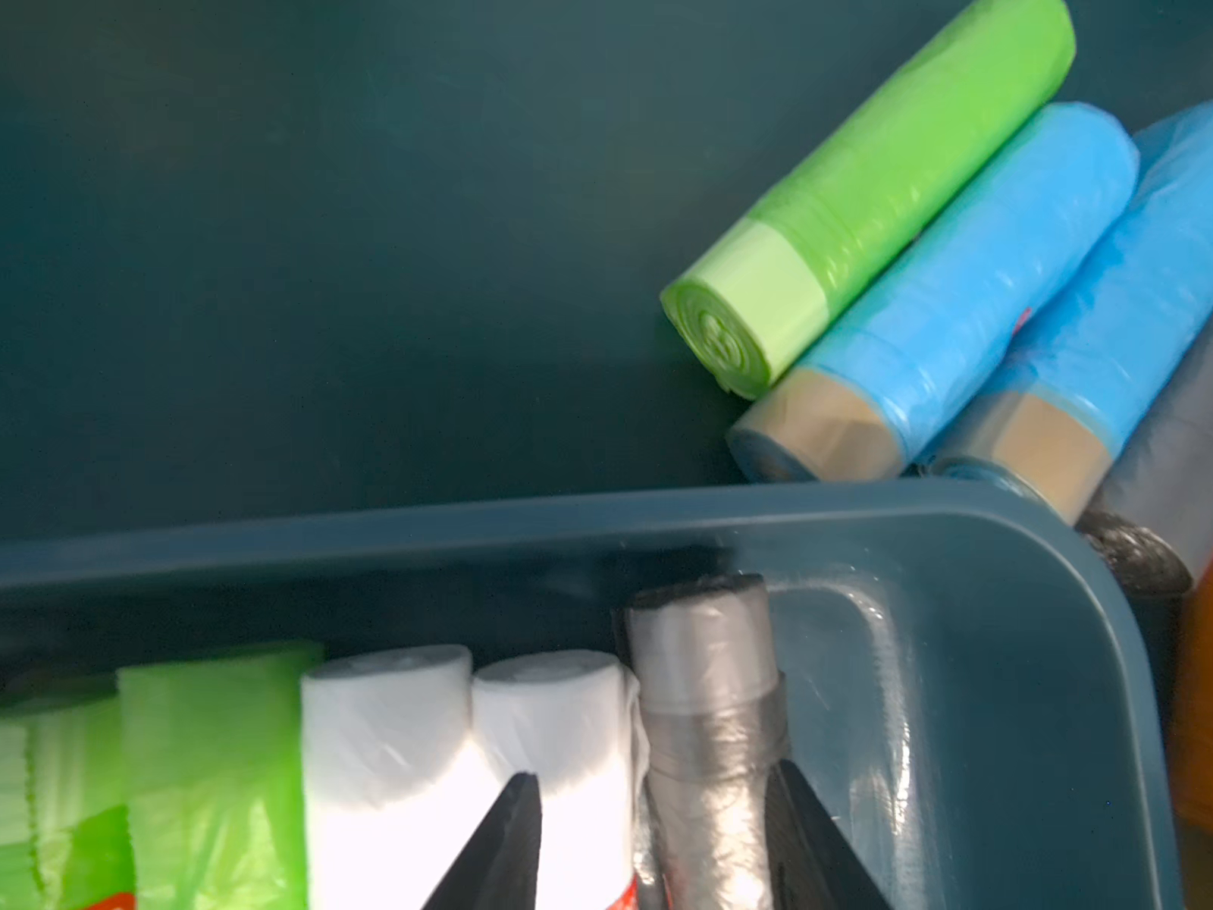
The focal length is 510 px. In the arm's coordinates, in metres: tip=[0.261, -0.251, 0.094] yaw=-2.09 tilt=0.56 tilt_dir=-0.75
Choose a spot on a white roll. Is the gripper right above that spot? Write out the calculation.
White roll: pixel (404, 785)
Where the gripper would land: (623, 688)
Error right in the picture ≈ -0.056 m
Error up in the picture ≈ -0.019 m
Picture right, in the arm's axes = (cos(yaw), sin(yaw)) = (cos(-2.09), sin(-2.09)) = (-0.496, -0.868)
Picture up, in the arm's axes = (-sin(yaw), cos(yaw)) = (0.868, -0.496)
Move = error right · picture right + error up · picture up = -0.056 · (-0.496, -0.868) + (-0.019) · (0.868, -0.496) = (0.011, 0.058) m
Goal = tip + move = (0.261, -0.251) + (0.011, 0.058) = (0.272, -0.193) m
Length of the move = √(0.011² + 0.058²) = 0.059 m
Lined up (within 0.02 m)? 0.059 ≥ 0.02, so no
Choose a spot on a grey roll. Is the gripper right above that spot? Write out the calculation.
Grey roll: pixel (702, 646)
Where the gripper would land: (623, 688)
Error right in the picture ≈ 0.019 m
Error up in the picture ≈ 0.012 m
Picture right, in the arm's axes = (cos(yaw), sin(yaw)) = (cos(-2.09), sin(-2.09)) = (-0.496, -0.868)
Picture up, in the arm's axes = (-sin(yaw), cos(yaw)) = (0.868, -0.496)
Move = error right · picture right + error up · picture up = 0.019 · (-0.496, -0.868) + 0.012 · (0.868, -0.496) = (0.001, -0.022) m
Goal = tip + move = (0.261, -0.251) + (0.001, -0.022) = (0.262, -0.273) m
Length of the move = √(0.001² + (-0.022)²) = 0.022 m
Lined up (within 0.02 m)? 0.022 ≥ 0.02, so no
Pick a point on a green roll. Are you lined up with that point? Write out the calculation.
Green roll: pixel (823, 232)
Where the gripper would land: (623, 688)
Error right in the picture ≈ 0.062 m
Error up in the picture ≈ 0.124 m
Picture right, in the arm's axes = (cos(yaw), sin(yaw)) = (cos(-2.09), sin(-2.09)) = (-0.496, -0.868)
Picture up, in the arm's axes = (-sin(yaw), cos(yaw)) = (0.868, -0.496)
Move = error right · picture right + error up · picture up = 0.062 · (-0.496, -0.868) + 0.124 · (0.868, -0.496) = (0.077, -0.115) m
Goal = tip + move = (0.261, -0.251) + (0.077, -0.115) = (0.338, -0.366) m
Length of the move = √(0.077² + (-0.115)²) = 0.138 m
Lined up (within 0.02 m)? 0.138 ≥ 0.02, so no
